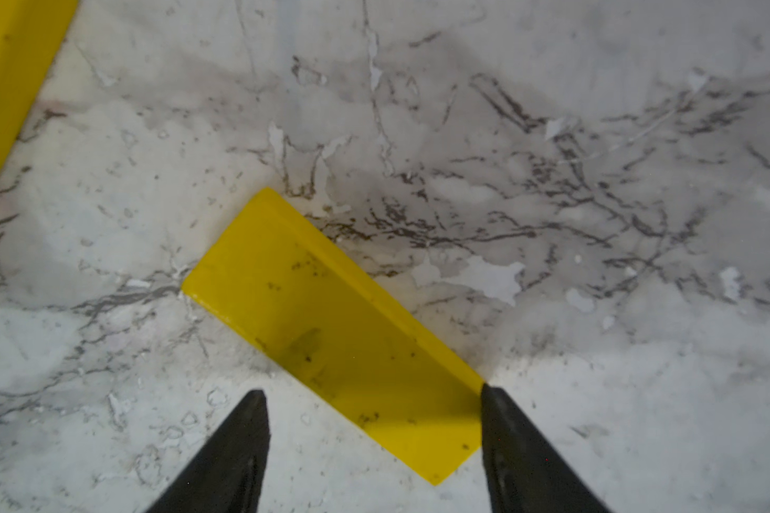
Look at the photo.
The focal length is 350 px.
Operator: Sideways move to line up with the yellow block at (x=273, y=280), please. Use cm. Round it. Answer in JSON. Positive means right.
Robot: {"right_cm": -2}
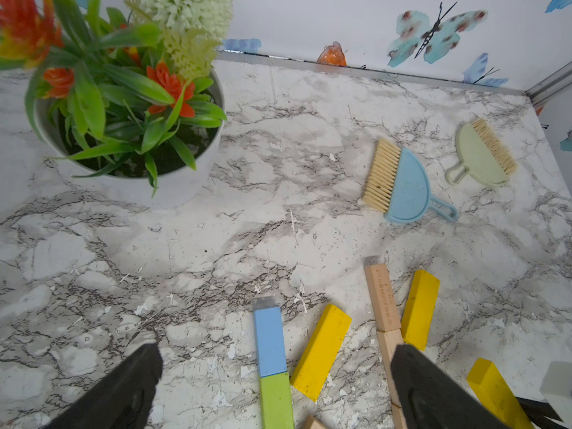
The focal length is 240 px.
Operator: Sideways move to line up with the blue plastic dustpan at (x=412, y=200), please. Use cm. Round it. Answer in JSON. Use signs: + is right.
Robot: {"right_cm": 21}
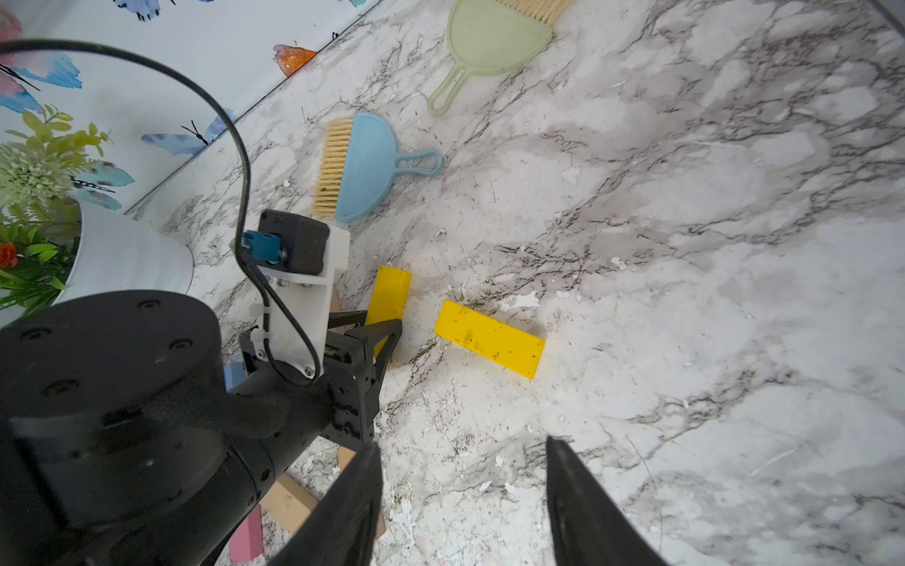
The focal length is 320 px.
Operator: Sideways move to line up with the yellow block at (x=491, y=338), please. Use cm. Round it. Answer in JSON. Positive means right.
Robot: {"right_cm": 3}
